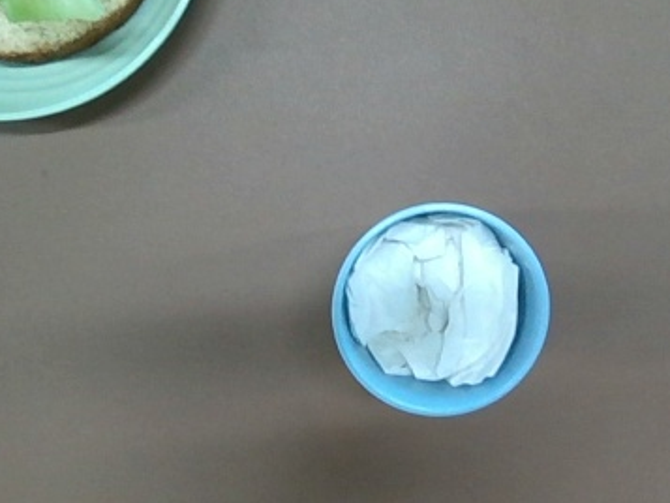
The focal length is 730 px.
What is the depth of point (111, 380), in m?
0.367
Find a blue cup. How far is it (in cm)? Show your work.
Position in the image: (425, 398)
Opposite edges: (333, 309), (548, 309)
Apparent span = 548 − 333 = 215 px
Real span ≈ 8.1 cm
Depth = focal length × real span / apparent span = 730 × 8.1 / 215 = 27.5 cm
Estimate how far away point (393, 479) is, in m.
0.386
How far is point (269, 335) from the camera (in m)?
0.367
